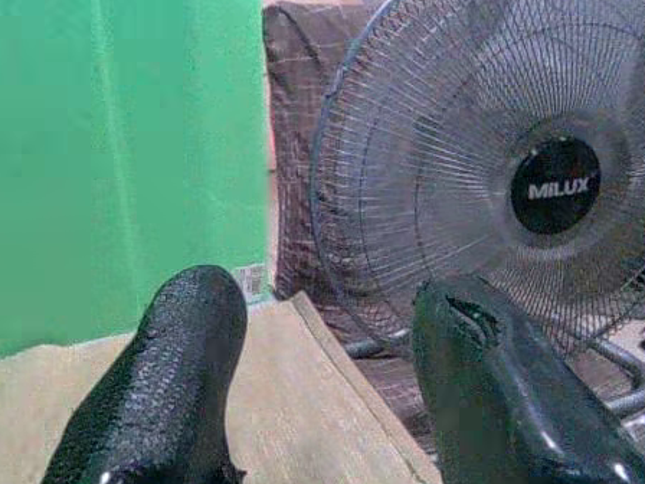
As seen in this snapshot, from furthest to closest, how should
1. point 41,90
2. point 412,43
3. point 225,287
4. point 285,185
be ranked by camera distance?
point 285,185 > point 412,43 > point 41,90 > point 225,287

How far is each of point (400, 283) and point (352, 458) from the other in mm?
283

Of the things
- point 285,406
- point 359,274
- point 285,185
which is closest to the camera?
point 285,406

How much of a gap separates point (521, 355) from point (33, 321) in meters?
0.338

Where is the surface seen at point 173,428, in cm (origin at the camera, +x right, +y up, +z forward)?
(-1.6, -2.0, 6.1)

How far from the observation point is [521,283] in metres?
0.570

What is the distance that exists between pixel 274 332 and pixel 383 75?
0.238m

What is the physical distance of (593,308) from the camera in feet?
2.041

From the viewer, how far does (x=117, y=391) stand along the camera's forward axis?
65 millimetres

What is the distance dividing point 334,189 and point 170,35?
0.855 ft

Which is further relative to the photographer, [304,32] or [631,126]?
[304,32]

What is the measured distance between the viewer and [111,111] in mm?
318

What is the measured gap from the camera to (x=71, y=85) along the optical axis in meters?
0.304

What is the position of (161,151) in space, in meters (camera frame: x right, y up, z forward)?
(-0.094, 0.053, 0.338)

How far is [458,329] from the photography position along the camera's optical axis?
0.266 ft

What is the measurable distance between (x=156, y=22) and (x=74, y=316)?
7.13 inches

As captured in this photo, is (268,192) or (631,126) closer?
(268,192)

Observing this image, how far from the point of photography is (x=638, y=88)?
54.8 centimetres

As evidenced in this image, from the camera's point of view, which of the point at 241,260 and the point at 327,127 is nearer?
the point at 241,260

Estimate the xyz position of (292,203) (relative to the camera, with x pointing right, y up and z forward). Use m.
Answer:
(-0.038, 0.048, 0.743)

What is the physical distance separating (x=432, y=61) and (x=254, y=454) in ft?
1.154

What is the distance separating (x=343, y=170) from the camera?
1.769ft

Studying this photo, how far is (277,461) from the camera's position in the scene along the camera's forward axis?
0.319m
